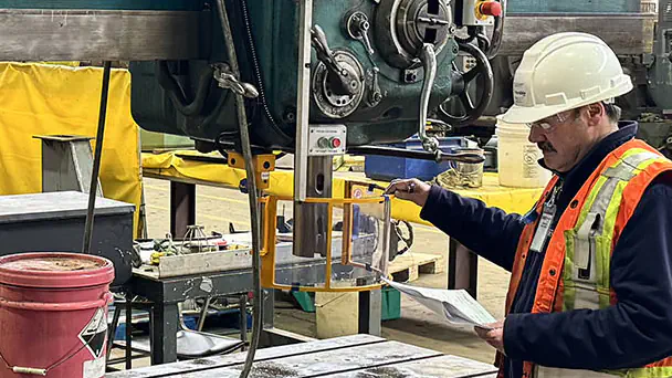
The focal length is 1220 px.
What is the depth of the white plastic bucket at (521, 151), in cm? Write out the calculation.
Opposite edges: (523, 124), (523, 188)
Physical span ≈ 28.8 cm
Apparent span = 188 − 124 = 64 px
Distance from the camera = focal length × physical span ÷ apparent span = 1220 × 28.8 ÷ 64 = 549.0 cm
